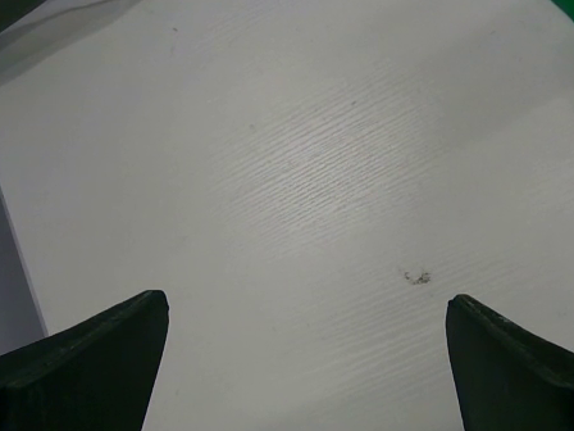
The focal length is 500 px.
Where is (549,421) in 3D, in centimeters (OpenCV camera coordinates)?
(4.3, 3.3, 7.6)

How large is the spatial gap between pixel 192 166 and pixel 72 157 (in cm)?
10.7

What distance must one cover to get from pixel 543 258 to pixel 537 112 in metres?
0.09

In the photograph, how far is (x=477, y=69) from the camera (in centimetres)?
32.5

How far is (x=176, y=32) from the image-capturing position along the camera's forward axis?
1.304 feet

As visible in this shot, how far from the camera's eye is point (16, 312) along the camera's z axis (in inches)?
16.76

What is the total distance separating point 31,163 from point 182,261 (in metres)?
0.16

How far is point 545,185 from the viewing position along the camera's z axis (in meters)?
0.30

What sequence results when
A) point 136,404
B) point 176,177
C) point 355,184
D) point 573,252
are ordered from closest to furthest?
point 136,404 → point 573,252 → point 355,184 → point 176,177

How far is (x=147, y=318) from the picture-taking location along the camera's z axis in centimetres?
13.6

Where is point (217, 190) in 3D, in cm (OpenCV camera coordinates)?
(-5.0, -1.8, 37.0)

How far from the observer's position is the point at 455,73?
0.33 m

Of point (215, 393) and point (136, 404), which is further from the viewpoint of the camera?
point (215, 393)

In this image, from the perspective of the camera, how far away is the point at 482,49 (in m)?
0.33

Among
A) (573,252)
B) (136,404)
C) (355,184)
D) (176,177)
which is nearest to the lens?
(136,404)

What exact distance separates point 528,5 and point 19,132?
1.306 feet

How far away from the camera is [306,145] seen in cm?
35.4

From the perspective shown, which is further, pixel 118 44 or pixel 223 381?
pixel 118 44

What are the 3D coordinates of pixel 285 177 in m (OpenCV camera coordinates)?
(-0.001, -0.026, 0.356)

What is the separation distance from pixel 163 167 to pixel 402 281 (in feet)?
0.65

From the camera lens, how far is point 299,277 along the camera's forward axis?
0.34 meters

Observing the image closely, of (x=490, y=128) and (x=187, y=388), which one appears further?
(x=187, y=388)

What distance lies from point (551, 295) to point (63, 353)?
0.28 metres
